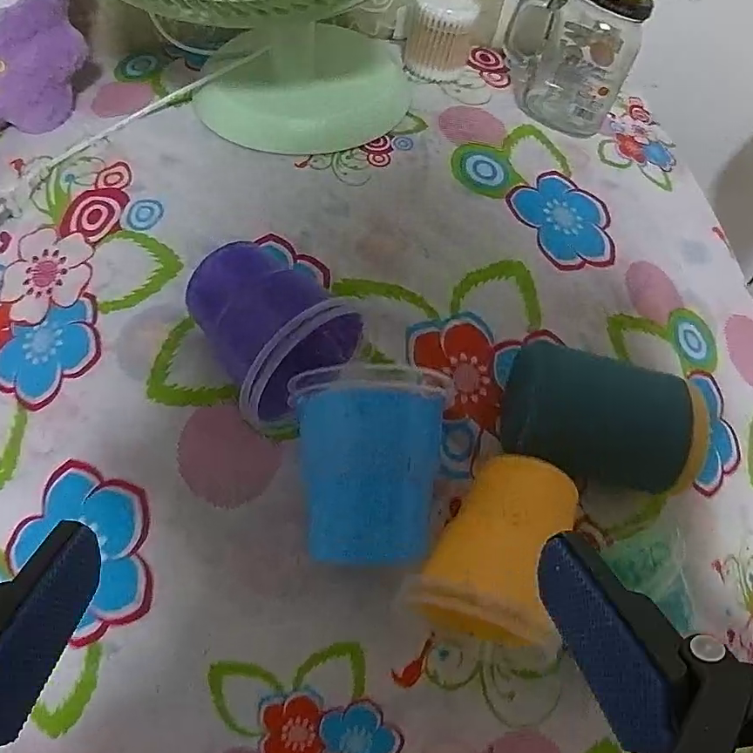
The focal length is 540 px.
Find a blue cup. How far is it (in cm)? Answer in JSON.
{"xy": [369, 468], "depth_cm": 21.5}
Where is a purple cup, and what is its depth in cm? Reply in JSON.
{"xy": [267, 324], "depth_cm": 23.1}
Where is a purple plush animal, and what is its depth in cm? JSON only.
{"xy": [6, 19], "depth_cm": 28.6}
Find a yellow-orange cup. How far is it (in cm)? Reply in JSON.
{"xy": [498, 568], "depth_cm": 18.7}
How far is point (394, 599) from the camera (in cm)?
24.4
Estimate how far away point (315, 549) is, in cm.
22.0
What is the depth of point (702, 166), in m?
0.591
